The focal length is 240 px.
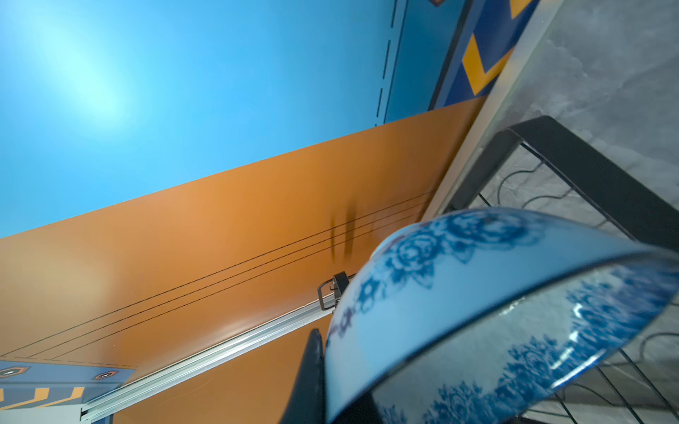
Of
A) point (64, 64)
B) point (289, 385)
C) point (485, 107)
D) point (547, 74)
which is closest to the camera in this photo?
point (64, 64)

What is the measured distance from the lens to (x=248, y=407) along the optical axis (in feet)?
2.128

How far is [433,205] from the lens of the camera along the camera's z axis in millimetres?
510

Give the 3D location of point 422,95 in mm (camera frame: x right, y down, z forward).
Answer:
(111, -125, 288)

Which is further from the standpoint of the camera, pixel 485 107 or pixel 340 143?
pixel 485 107

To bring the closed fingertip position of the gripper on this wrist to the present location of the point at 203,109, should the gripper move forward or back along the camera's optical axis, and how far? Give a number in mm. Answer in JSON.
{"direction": "forward", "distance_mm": 111}

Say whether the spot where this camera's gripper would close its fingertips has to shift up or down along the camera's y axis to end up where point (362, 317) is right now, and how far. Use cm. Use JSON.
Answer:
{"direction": "up", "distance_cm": 2.3}

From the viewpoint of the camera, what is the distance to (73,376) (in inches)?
19.09

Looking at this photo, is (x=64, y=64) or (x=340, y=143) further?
(x=340, y=143)

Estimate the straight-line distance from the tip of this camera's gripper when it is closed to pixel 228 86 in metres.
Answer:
0.198

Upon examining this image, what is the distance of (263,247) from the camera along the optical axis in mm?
408

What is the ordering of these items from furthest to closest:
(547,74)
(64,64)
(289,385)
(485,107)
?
(289,385), (485,107), (547,74), (64,64)

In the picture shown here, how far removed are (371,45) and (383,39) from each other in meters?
0.012

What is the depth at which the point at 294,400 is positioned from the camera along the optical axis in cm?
6.1

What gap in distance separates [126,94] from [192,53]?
0.191ft

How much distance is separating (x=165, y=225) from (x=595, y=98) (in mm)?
458

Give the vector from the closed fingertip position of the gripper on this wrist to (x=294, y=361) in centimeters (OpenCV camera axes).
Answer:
(-10.8, 38.3, 61.4)

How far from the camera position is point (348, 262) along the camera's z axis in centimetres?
62.1

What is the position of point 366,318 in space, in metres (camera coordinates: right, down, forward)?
(0.009, 0.028, 0.062)

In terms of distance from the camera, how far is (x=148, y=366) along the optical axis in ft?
1.993

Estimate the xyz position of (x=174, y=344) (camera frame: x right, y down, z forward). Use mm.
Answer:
(-376, 313, 571)

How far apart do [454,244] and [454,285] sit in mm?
11

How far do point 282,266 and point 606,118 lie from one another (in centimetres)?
48.2

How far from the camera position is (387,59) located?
236 millimetres

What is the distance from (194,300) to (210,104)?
0.382 meters

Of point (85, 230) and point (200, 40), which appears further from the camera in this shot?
point (85, 230)

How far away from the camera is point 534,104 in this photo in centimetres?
26.0
